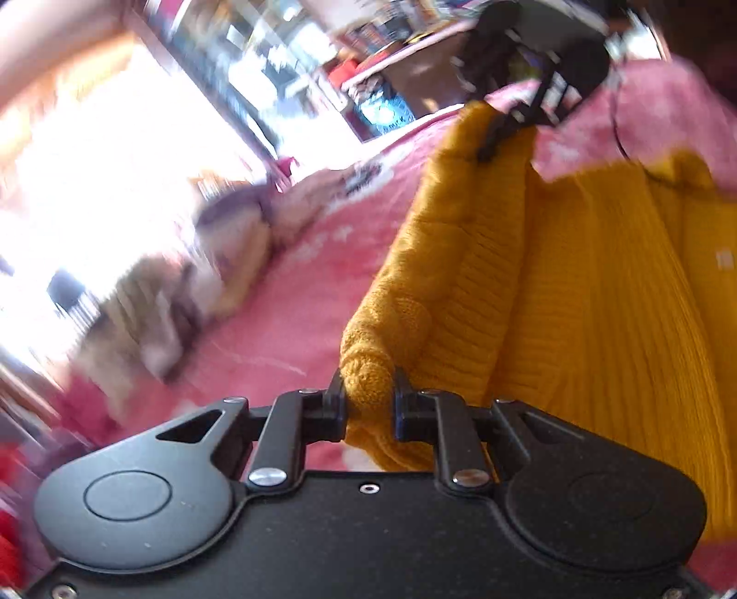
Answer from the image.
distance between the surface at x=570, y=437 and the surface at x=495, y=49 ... 300 millimeters
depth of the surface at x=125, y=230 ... 2534 millimeters
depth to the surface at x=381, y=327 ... 150 millimeters
